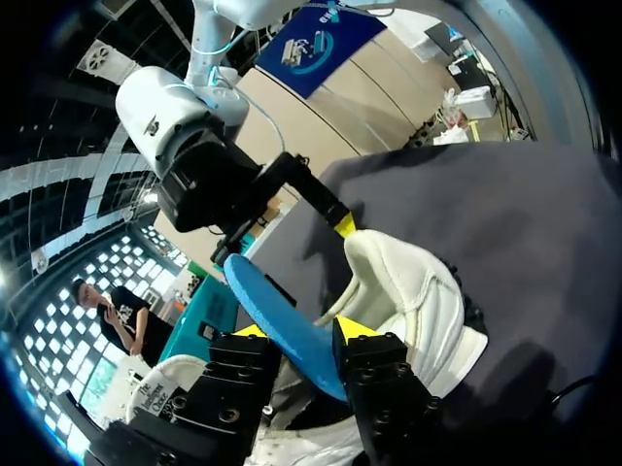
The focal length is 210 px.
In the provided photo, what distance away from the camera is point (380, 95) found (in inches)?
70.38

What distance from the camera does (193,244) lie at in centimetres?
227.1

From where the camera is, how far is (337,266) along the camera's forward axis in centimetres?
33.2

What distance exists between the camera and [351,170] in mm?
605

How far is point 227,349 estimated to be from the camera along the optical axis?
0.07m

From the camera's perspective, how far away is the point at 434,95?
5.858 feet

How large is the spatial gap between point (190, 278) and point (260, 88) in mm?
5504

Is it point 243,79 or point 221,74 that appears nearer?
point 221,74

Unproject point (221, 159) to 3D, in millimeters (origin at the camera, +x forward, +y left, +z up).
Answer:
(124, 60, 54)

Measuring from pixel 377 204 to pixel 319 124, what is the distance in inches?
72.43

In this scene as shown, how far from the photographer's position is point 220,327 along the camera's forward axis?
0.48m

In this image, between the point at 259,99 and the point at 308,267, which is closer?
the point at 308,267

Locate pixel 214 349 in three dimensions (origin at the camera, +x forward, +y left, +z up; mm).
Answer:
(72, 41, -48)

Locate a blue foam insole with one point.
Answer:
(277, 311)

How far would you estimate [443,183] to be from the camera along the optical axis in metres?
0.24

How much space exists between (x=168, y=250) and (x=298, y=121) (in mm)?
5730

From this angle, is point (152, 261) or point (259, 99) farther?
point (152, 261)

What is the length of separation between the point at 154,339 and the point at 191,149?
1.43 meters
